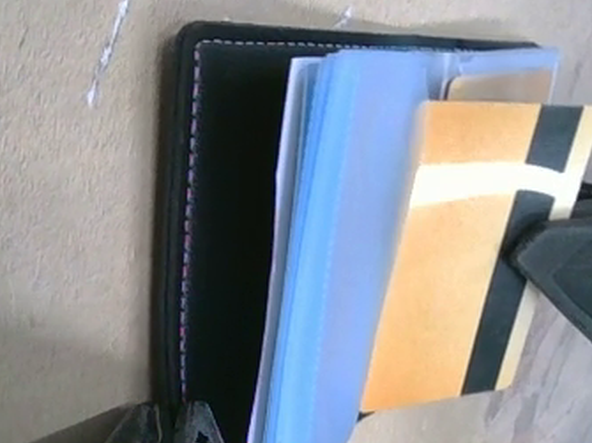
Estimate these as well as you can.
Q1. Give the depth of pixel (248, 13) relative to the camera.
[A] 6 inches [B] 11 inches [C] 3 inches
A1. A

Q2. Compared with pixel (476, 138), is pixel (306, 288) farther from the camera?
[A] No [B] Yes
A2. A

Q3. what depth is pixel (276, 46) at
[A] 4 inches [B] 6 inches [C] 9 inches
A3. B

Q4. Work out how far pixel (515, 7) is from the camera's viewpoint.
[A] 4 inches [B] 15 inches [C] 9 inches [D] 6 inches
A4. C

Q5. What distance is there between pixel (476, 138) and pixel (306, 288)?
[A] 1 inch [B] 3 inches
A5. B

Q6. From where this photo was taken, how far away is pixel (350, 389)?
[A] 7 inches [B] 13 inches
A6. A

Q7. Find the distance between pixel (488, 265) and the camera.
[A] 12 inches [B] 8 inches
A7. B

